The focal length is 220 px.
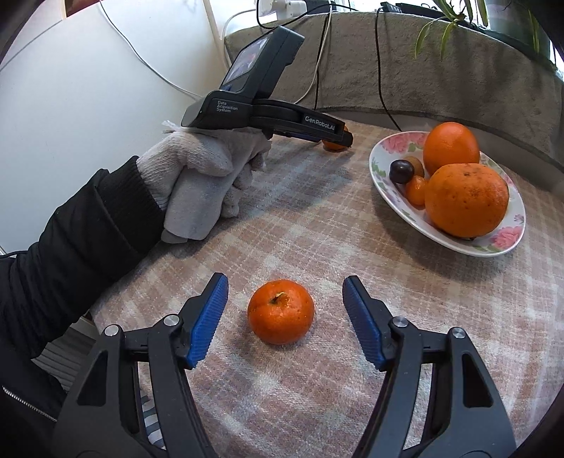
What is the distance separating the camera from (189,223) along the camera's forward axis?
0.177 m

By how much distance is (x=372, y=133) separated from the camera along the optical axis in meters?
0.287

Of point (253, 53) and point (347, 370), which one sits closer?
point (347, 370)

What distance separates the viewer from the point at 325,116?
0.167 meters

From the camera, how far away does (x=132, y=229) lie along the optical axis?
0.157 meters

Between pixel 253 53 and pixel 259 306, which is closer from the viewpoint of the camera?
pixel 259 306

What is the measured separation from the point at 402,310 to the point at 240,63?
0.247 meters

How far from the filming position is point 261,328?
11.1cm

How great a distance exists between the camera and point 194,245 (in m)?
0.200

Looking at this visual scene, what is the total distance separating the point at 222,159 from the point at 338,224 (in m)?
0.112

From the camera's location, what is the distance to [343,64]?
27.8 cm

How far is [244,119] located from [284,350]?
0.162 m

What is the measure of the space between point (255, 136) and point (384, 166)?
0.411 ft

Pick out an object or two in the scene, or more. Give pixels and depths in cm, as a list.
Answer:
- checked cloth (317, 240): 18.0 cm
- small kumquat-like fruit (416, 190): 16.8 cm
- dark plum (401, 171): 16.8 cm

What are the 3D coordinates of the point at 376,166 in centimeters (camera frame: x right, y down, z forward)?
(8.7, -5.1, 18.4)

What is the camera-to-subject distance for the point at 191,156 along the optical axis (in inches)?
5.91

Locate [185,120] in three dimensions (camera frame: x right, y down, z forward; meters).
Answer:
(-0.085, -0.088, 0.159)
